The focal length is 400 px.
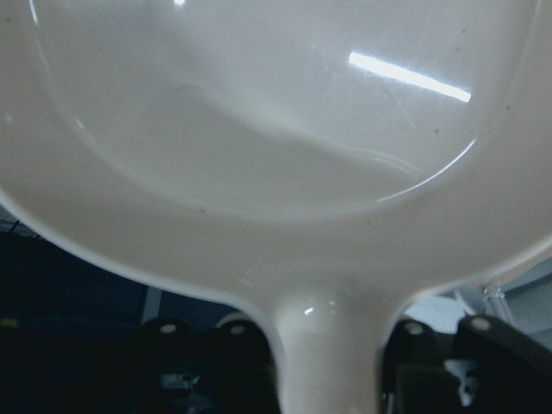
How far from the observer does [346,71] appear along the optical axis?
6.70 inches

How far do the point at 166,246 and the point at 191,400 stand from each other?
62mm

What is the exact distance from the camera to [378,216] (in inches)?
6.68

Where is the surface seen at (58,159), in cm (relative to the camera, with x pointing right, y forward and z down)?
(-8.5, 15.2, -1.8)

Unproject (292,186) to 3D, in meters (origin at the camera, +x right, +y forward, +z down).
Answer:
(0.006, 0.176, -0.009)

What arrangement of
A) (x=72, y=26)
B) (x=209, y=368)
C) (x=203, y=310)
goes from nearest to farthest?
(x=209, y=368), (x=72, y=26), (x=203, y=310)

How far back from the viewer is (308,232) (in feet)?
0.532

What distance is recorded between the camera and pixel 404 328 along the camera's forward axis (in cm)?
10.6

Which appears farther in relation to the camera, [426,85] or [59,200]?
[426,85]

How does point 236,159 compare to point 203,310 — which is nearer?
point 236,159

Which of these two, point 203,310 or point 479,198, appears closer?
point 479,198

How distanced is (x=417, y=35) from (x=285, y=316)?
124 millimetres

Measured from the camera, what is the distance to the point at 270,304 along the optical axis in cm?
12.1

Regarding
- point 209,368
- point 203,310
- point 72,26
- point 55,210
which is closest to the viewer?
point 209,368

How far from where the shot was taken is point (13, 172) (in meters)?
0.135

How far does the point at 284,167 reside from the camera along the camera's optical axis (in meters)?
0.178

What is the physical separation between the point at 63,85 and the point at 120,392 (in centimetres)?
12.9

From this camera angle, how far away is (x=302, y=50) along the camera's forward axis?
0.168 metres

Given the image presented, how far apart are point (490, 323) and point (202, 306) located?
5.49 inches

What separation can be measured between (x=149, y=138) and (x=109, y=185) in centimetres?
2.7

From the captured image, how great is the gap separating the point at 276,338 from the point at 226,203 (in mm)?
77

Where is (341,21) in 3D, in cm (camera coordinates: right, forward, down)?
(2.5, 16.2, -7.5)

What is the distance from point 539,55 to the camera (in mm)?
163
